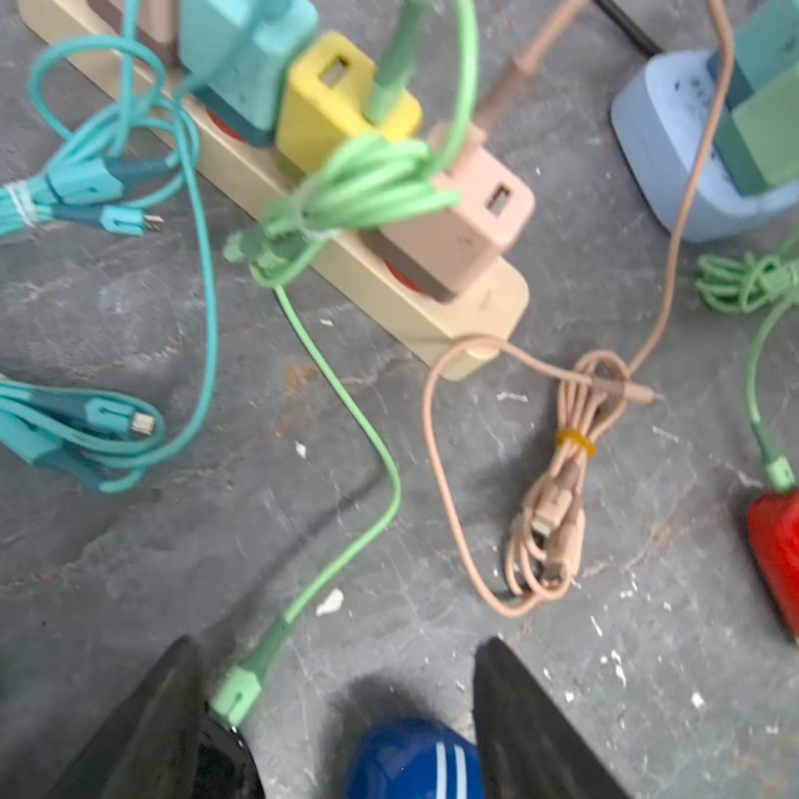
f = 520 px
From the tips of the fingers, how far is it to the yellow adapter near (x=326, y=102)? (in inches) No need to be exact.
5in.
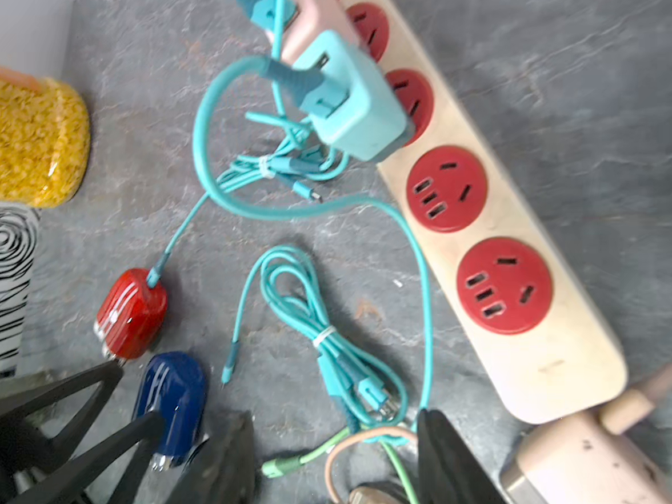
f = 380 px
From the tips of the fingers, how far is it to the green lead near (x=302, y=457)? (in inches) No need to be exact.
7in.
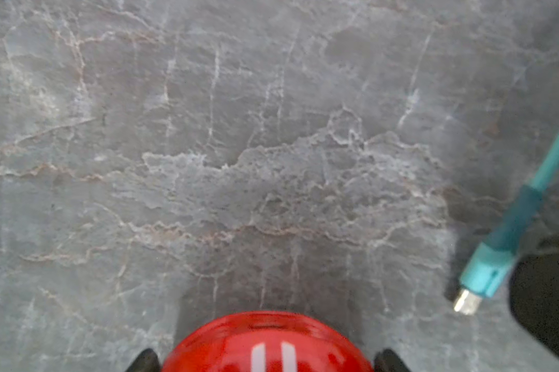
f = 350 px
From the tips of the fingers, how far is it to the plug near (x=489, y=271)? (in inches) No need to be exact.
3in.
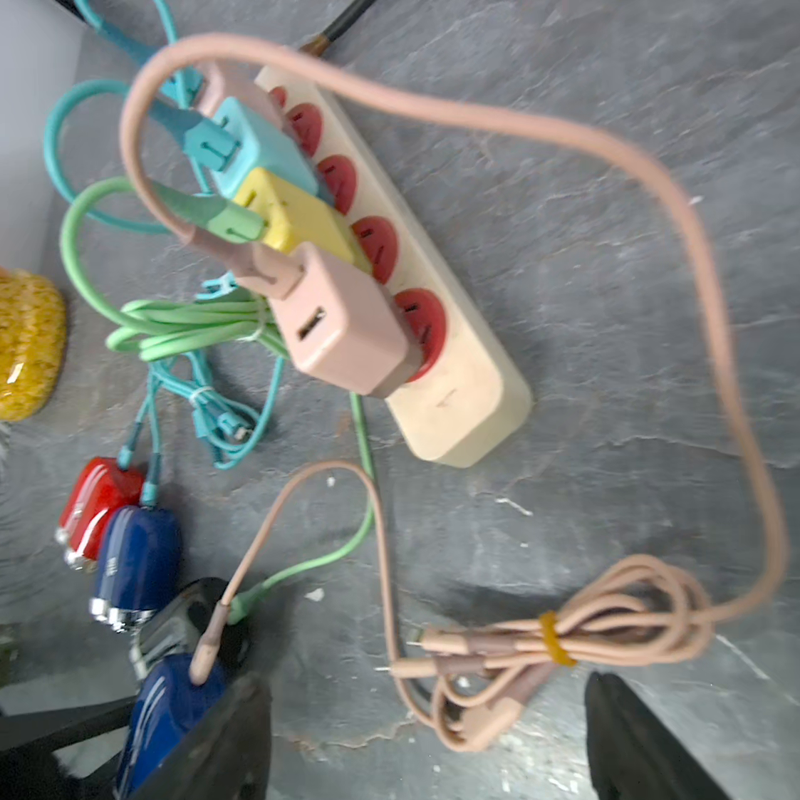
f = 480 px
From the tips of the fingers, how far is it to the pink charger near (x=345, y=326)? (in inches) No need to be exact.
4in.
